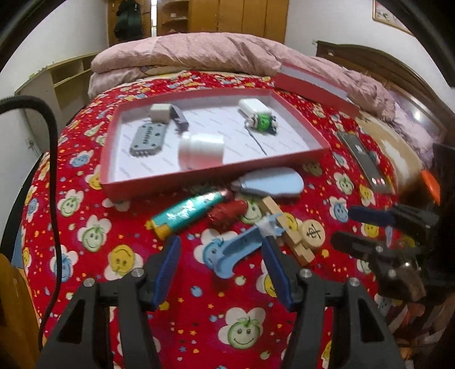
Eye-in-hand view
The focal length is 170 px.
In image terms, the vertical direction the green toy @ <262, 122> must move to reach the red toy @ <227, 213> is down.
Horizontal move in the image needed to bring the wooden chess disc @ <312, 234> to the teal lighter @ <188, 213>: left.
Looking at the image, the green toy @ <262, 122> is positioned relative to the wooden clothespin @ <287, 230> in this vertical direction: up.
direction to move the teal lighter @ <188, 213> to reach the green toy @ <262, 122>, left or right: right
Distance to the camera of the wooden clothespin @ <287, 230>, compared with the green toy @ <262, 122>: closer.
